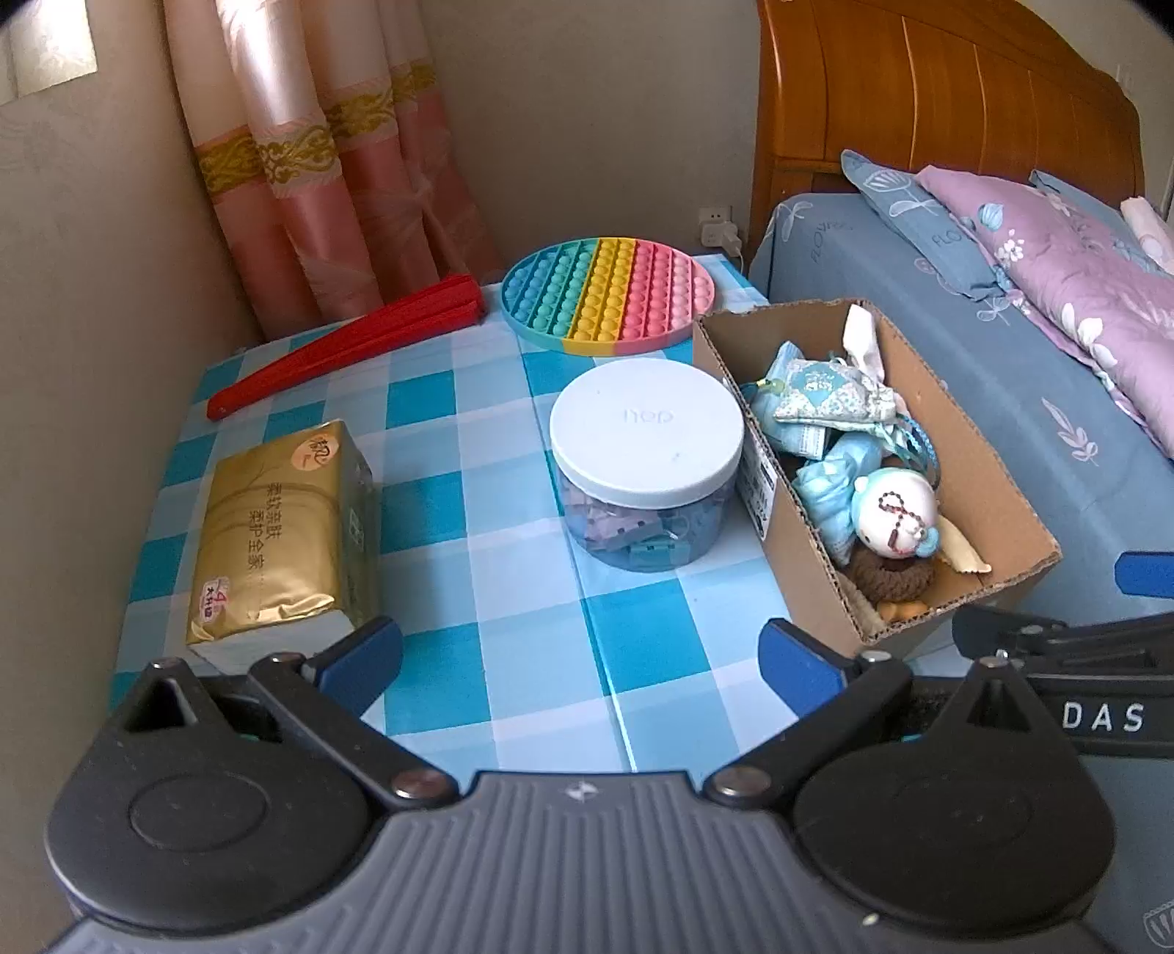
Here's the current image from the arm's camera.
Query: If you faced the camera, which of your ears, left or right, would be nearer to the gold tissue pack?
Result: right
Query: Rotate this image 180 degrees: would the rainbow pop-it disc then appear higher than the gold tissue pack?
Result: no
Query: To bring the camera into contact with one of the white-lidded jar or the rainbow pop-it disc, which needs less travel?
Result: the white-lidded jar
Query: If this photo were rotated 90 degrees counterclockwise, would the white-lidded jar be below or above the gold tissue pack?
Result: above
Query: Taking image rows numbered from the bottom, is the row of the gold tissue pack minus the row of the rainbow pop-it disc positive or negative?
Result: negative
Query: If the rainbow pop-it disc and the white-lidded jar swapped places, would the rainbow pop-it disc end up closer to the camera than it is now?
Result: yes
